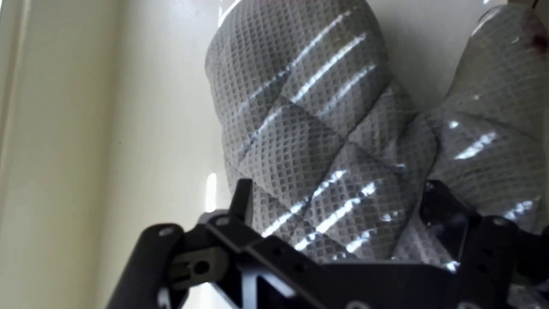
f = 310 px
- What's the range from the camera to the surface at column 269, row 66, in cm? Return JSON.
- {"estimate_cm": 18.1}
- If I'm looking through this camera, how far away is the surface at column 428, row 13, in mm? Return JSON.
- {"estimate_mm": 209}
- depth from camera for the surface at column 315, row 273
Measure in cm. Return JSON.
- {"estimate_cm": 8.1}
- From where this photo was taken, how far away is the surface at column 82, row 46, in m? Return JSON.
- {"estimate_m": 0.277}
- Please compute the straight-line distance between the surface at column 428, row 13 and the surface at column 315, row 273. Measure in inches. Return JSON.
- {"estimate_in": 7.9}
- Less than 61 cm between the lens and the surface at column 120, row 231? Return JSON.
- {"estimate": true}
